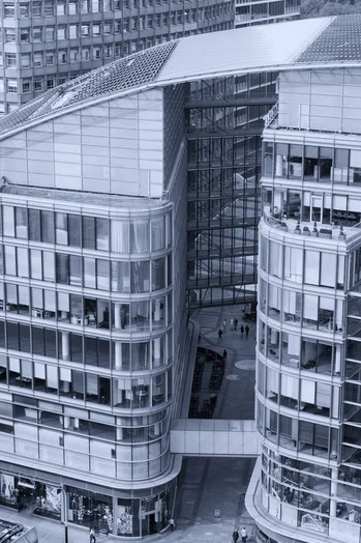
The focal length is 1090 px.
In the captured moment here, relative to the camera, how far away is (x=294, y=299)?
74.8 m

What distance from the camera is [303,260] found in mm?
73431

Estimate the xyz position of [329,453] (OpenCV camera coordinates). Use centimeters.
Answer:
(1029, 1254, 7544)

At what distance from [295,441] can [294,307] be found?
32.1 feet

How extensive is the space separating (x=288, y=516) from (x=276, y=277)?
57.5 feet

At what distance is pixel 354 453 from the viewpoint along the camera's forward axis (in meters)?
76.0

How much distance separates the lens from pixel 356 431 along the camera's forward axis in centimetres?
7581

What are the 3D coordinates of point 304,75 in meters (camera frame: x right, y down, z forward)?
(8.59, -13.56, 75.42)

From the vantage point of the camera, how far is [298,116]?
7612 cm

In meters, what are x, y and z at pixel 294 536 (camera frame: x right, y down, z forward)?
(8.07, 18.74, 77.48)

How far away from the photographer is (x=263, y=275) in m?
77.0

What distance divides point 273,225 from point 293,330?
7.37 meters

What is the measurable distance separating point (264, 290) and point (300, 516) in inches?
644

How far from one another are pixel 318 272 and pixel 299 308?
3101 mm

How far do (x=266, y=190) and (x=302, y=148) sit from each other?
4.41 m

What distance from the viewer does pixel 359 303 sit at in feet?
241

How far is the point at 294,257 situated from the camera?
7399 cm

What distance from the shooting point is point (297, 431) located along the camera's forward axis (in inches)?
3012
